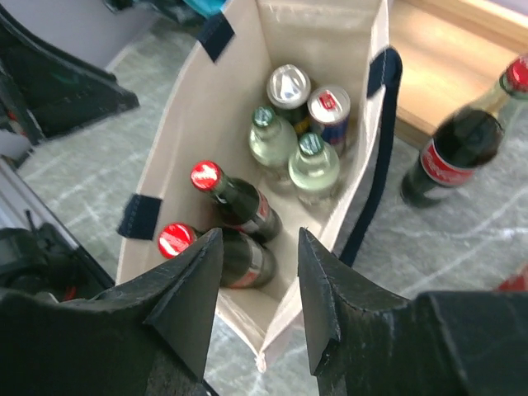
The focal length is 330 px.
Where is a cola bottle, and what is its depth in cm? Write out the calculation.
Pixel: (464, 143)
Endpoints: (453, 114), (493, 157)
Span in the image = sqrt((493 - 453)**2 + (157 - 114)**2) = 59 px
True span ~ 5.4 cm
Distance = focal length * true span / span in the image = 330 * 5.4 / 59 = 30.2 cm
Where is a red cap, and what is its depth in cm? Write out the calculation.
Pixel: (176, 235)
Endpoints: (160, 251), (188, 226)
Span in the image = sqrt((188 - 160)**2 + (251 - 226)**2) = 38 px
True span ~ 2.6 cm
Distance = focal length * true span / span in the image = 330 * 2.6 / 38 = 22.6 cm
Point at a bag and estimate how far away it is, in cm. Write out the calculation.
Pixel: (331, 39)
Endpoints: (162, 121), (375, 206)
Span in the image = sqrt((375 - 162)**2 + (206 - 121)**2) = 229 px
True span ~ 24.6 cm
Distance = focal length * true span / span in the image = 330 * 24.6 / 229 = 35.4 cm
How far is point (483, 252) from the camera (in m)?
0.448
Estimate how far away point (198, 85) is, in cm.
31.9
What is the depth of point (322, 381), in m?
0.082
